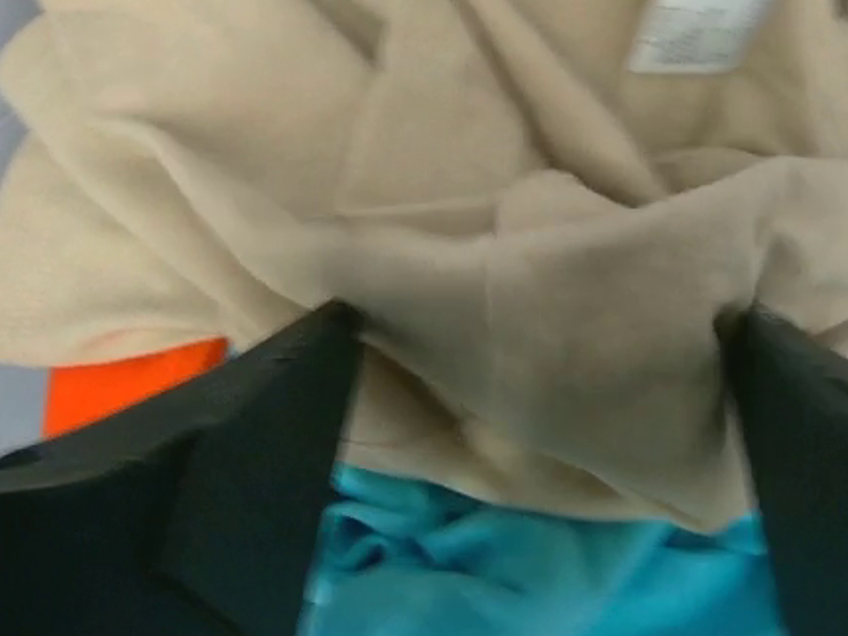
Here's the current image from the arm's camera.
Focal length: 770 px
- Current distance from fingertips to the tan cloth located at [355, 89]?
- approx 7.3 cm
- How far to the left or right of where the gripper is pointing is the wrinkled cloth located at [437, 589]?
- From here, 2.0 cm left.
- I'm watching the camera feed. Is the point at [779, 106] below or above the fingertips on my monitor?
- The point at [779, 106] appears above the fingertips in the 2D image.
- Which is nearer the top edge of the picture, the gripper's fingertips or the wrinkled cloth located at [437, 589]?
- The gripper's fingertips are closer to the top edge than the wrinkled cloth located at [437, 589].
